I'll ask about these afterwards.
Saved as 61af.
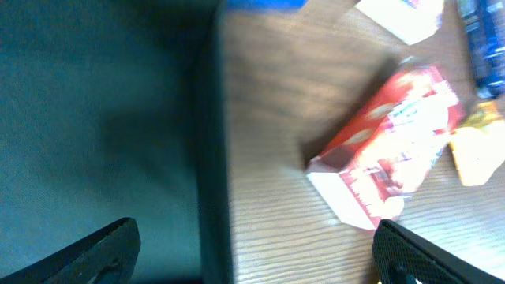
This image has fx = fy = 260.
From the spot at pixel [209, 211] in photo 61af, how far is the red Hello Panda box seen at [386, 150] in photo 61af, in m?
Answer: about 0.130 m
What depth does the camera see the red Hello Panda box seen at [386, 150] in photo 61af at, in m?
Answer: about 0.182 m
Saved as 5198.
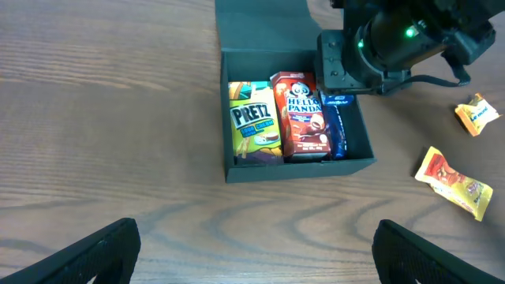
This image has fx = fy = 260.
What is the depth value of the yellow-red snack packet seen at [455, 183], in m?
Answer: about 0.413 m
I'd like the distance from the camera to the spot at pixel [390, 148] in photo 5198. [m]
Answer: about 0.449 m
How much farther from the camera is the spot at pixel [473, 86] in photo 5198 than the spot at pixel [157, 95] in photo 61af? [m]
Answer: 0.366 m
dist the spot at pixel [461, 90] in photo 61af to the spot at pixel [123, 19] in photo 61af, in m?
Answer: about 0.359 m
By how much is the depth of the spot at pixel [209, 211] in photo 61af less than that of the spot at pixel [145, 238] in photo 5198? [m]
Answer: 0.197 m
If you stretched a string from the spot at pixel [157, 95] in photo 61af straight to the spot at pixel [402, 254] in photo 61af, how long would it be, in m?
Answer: about 0.158 m
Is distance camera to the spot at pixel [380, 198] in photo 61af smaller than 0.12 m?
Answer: no
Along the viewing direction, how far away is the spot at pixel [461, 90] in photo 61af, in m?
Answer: about 0.302 m
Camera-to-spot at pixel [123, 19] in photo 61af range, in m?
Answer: about 0.120 m
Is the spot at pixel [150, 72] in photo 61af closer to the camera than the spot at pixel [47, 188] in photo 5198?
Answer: yes
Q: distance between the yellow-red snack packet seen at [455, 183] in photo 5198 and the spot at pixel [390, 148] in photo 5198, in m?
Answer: about 0.111 m
